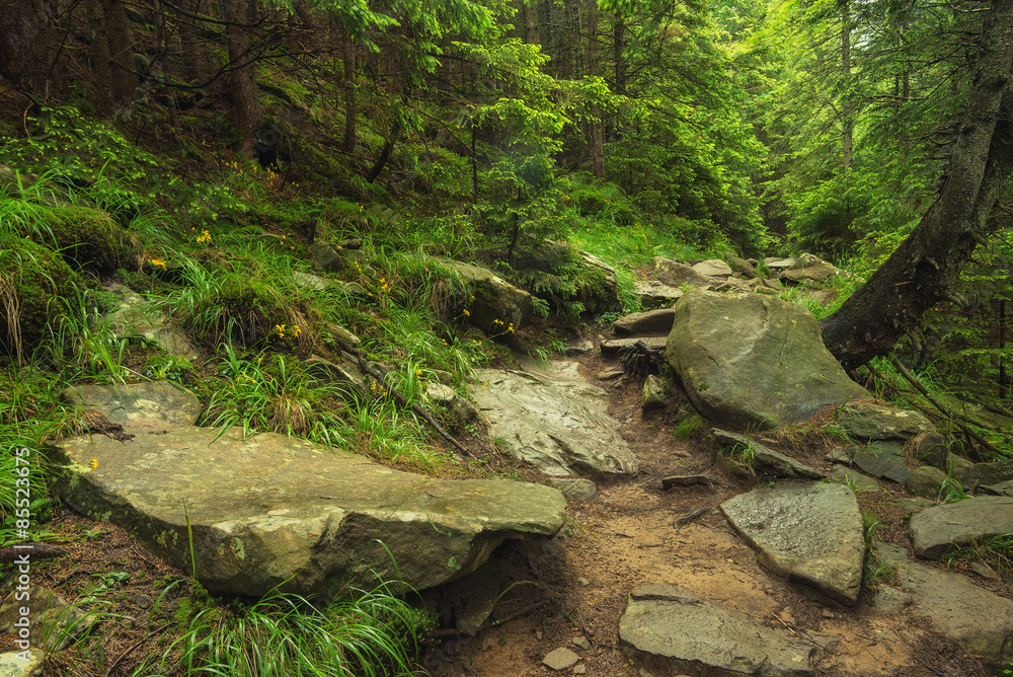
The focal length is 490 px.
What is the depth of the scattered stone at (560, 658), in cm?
305.7
